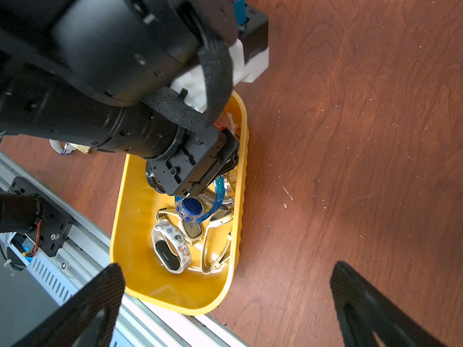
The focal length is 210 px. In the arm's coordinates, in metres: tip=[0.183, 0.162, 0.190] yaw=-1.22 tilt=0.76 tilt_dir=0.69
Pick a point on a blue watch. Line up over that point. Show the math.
Blue watch: at (193, 210)
Spot straight below the gripper: (273, 236)
Gap right in the picture ~ -0.096 m
Gap up in the picture ~ 0.029 m
Picture right, in the arm's axes = (cos(yaw), sin(yaw)) = (cos(-1.22), sin(-1.22)) = (0.344, -0.939)
Picture up, in the arm's axes = (-sin(yaw), cos(yaw)) = (0.939, 0.344)
Move = gap right * picture right + gap up * picture up = -0.096 * (0.344, -0.939) + 0.029 * (0.939, 0.344) = (-0.006, 0.100) m
Target = tip + move = (0.183, 0.162) + (-0.006, 0.100) = (0.177, 0.262) m
Length of the move = sqrt((-0.006)**2 + 0.100**2) = 0.100 m
Already lined up (within 0.02 m)? 0.100 >= 0.02, so no
